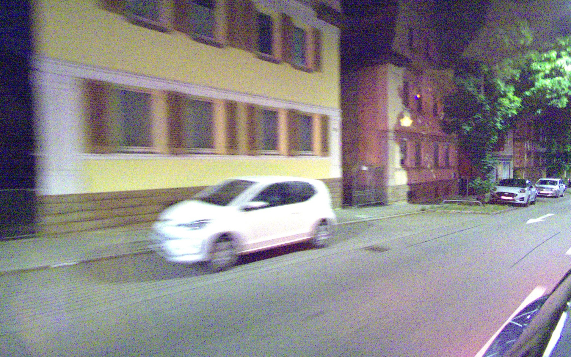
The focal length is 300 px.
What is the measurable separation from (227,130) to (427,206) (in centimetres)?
1075

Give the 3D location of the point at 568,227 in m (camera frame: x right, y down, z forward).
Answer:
(8.97, 1.57, 9.22)

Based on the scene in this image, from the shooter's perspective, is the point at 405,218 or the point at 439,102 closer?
the point at 405,218

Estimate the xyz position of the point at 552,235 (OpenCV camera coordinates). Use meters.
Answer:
(7.10, 1.53, 7.75)

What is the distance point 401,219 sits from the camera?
1031 centimetres

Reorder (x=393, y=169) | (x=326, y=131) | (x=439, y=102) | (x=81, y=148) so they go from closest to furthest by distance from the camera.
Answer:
1. (x=81, y=148)
2. (x=326, y=131)
3. (x=393, y=169)
4. (x=439, y=102)

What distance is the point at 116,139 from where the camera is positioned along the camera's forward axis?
6866 mm

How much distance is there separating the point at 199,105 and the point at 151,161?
225 cm

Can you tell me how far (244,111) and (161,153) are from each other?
9.28 feet

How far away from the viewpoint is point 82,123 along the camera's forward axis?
20.9 feet

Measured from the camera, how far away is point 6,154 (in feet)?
38.0

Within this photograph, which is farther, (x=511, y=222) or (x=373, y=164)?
(x=373, y=164)

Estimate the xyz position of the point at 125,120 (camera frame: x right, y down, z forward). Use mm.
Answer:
(-3860, -1285, 7294)

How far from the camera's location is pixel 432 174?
57.9ft

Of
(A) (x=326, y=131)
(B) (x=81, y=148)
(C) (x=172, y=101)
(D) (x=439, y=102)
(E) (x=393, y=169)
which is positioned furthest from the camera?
(D) (x=439, y=102)

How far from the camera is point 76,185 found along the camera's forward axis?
630 cm

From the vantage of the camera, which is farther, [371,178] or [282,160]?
[371,178]

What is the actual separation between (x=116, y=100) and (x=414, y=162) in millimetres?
14785

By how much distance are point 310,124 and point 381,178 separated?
17.7ft

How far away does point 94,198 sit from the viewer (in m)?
6.51

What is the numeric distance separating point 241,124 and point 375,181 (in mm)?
8735

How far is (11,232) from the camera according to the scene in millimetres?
6012

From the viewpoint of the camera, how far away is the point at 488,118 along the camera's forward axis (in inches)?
560
